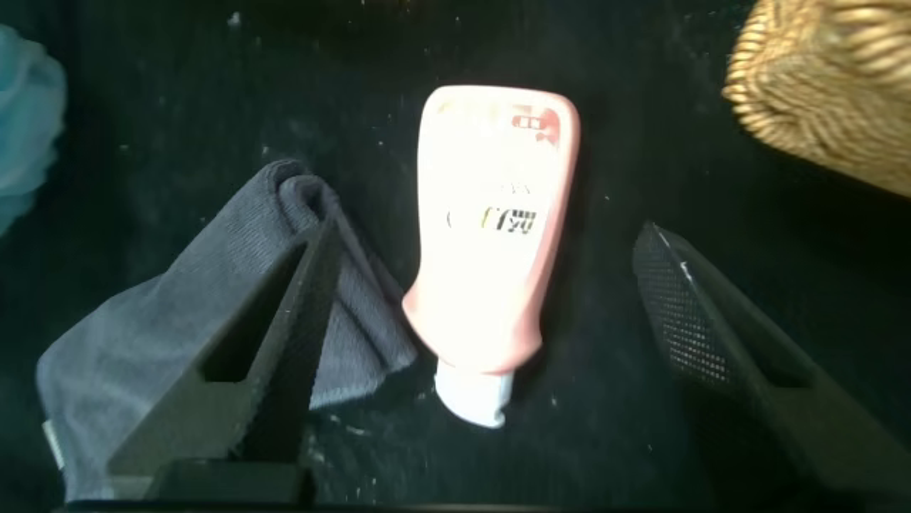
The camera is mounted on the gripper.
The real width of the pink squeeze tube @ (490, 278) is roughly 0.045 m.
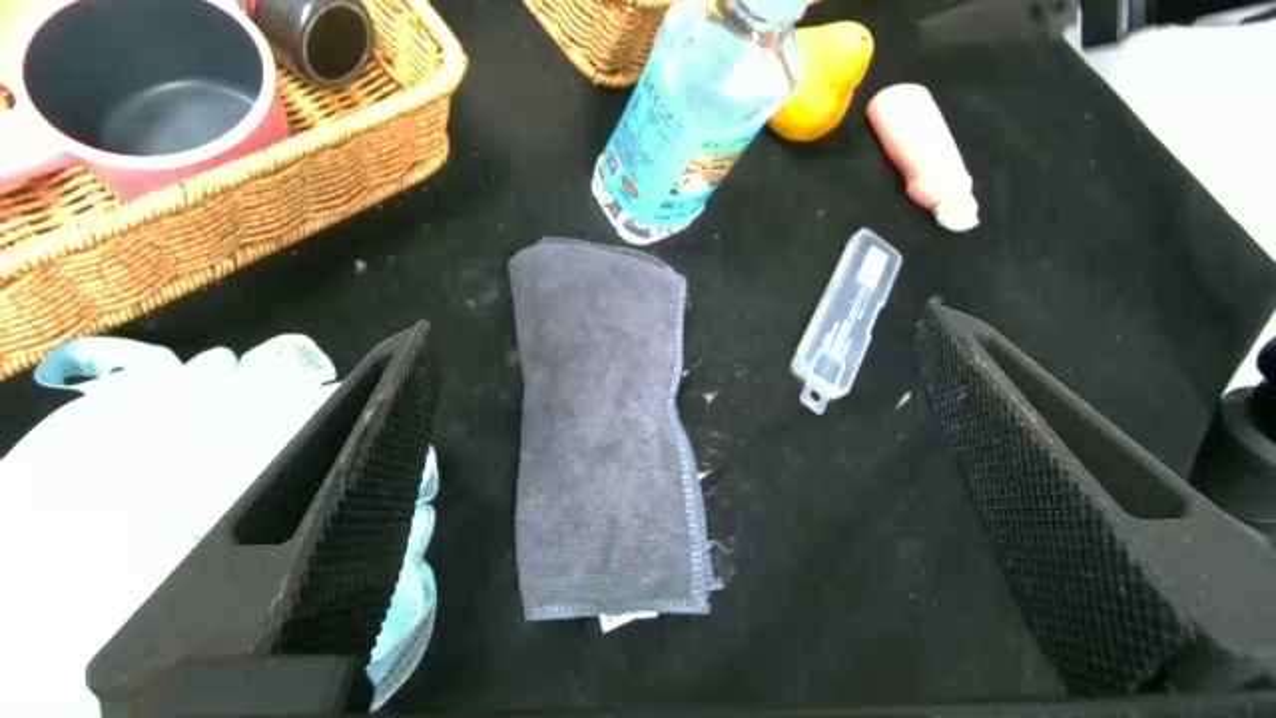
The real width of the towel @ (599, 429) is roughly 0.079 m.
